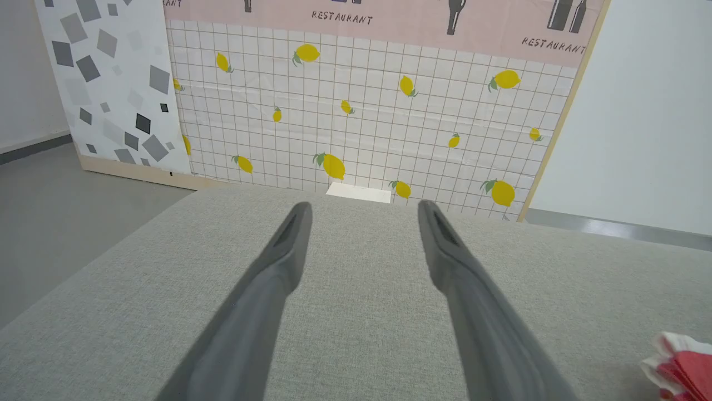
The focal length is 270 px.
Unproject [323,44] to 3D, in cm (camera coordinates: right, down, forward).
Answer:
(-8.4, -43.2, 80.8)

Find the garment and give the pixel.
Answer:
[681,364]

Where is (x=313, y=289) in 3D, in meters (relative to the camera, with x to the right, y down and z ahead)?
(-0.039, 0.101, 0.276)

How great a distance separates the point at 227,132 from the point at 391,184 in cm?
61.7

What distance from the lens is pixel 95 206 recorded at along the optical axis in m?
1.002

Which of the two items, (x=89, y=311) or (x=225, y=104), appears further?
(x=225, y=104)

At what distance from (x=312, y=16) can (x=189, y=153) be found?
682mm

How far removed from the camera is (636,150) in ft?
3.142

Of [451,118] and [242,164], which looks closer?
[451,118]

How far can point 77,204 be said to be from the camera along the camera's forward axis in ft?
3.277

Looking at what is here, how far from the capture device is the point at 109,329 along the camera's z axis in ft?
0.751

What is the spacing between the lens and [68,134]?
1.381 meters

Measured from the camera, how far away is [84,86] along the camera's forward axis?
982 mm

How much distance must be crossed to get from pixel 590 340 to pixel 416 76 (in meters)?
0.743

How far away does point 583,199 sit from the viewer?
3.506 ft

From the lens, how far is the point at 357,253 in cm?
33.0

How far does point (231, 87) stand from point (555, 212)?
1339 millimetres

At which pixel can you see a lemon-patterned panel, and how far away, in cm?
(361, 111), 88.0 cm

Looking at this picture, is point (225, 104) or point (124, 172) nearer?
point (225, 104)
